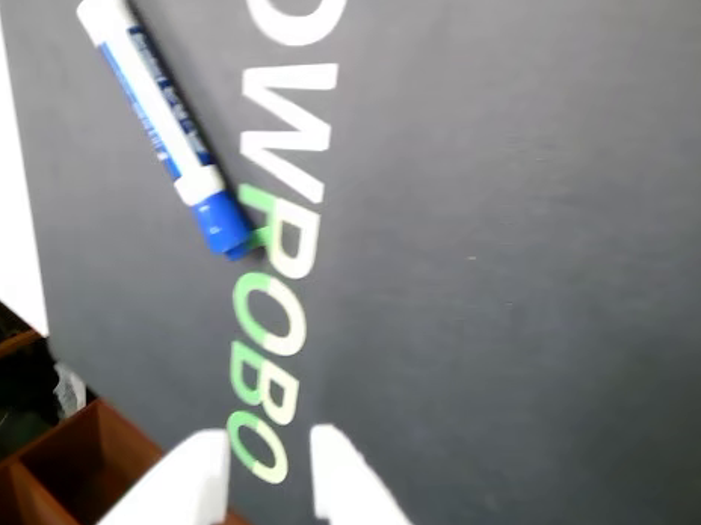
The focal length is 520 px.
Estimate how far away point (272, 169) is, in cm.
20.0
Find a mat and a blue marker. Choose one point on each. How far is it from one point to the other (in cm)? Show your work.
Mat: at (524, 217), depth ≈ 14.8 cm
Blue marker: at (165, 124), depth ≈ 20.8 cm
Offset in the image plane ≈ 12.0 cm
Depth offset = 20.8 - 14.8 = 6.0 cm
Straight-line distance = √(offset in the image plane² + depth offset²) = √(12.0² + 6.0²) = 13.4 cm
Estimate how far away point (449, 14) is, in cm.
14.3
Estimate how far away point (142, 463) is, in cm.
172.1
